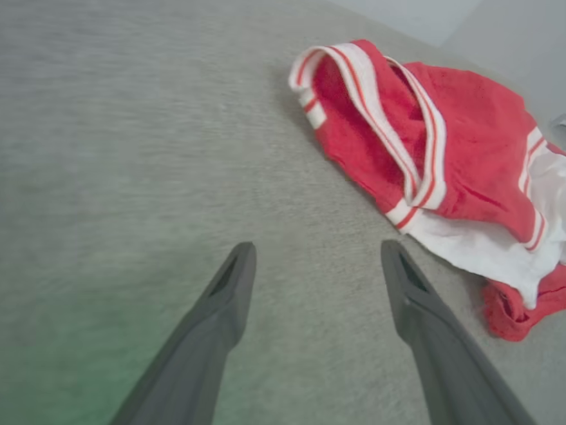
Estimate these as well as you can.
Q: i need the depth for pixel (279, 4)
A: 23.5 cm, roughly.
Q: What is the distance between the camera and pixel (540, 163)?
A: I'd estimate 21.7 cm.
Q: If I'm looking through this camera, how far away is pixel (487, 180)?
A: Depth: 18.7 cm.
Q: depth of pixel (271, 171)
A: I'd estimate 16.1 cm.
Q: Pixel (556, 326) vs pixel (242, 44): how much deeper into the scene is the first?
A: 3.1 cm farther.
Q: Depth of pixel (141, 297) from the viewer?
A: Depth: 11.9 cm.
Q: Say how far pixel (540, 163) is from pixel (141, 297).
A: That's roughly 27.6 cm.
